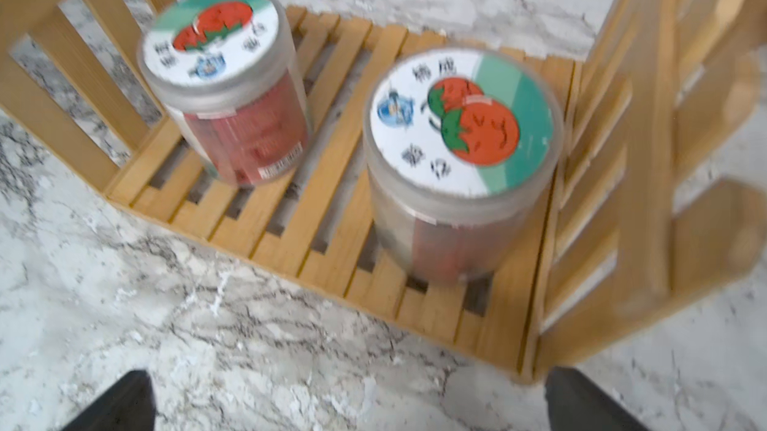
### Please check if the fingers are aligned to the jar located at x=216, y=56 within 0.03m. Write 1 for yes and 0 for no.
0

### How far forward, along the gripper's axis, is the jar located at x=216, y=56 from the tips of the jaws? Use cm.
15.1cm

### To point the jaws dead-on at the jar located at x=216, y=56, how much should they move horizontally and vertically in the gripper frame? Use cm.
left: 6.6cm, up: 3.8cm

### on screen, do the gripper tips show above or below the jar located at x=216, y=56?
below

